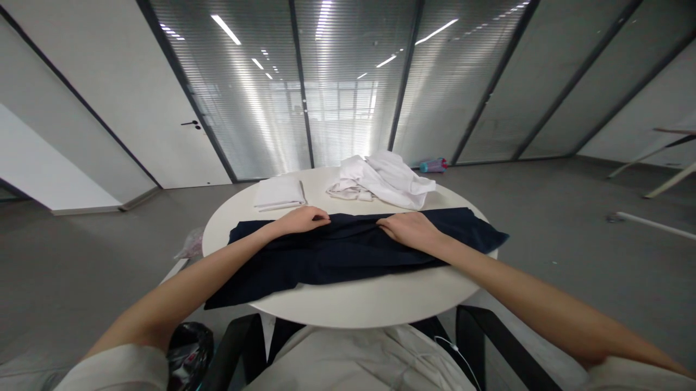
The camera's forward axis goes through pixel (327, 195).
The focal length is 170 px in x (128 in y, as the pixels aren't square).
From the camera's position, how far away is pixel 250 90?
10.317 feet

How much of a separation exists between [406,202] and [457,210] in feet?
0.443

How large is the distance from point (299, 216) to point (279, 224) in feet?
0.134

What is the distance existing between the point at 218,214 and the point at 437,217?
0.620 m

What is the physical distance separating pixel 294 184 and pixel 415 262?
0.500 meters

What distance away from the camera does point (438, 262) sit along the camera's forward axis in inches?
12.10

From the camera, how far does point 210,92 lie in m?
1.697

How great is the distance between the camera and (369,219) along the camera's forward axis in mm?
461

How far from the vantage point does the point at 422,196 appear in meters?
0.502

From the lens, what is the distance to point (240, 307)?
386mm

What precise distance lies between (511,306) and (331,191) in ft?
1.602

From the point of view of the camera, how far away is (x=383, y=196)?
53.7cm

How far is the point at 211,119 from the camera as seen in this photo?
188.8 centimetres

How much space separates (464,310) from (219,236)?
25.29 inches

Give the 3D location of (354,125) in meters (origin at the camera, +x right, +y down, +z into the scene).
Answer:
(1.041, -3.608, 6.681)

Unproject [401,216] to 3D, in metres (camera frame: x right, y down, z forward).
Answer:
(0.137, 0.050, 0.320)

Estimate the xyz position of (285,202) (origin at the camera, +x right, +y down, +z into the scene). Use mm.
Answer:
(-135, 29, 549)

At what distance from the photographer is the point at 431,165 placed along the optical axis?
8.021 ft
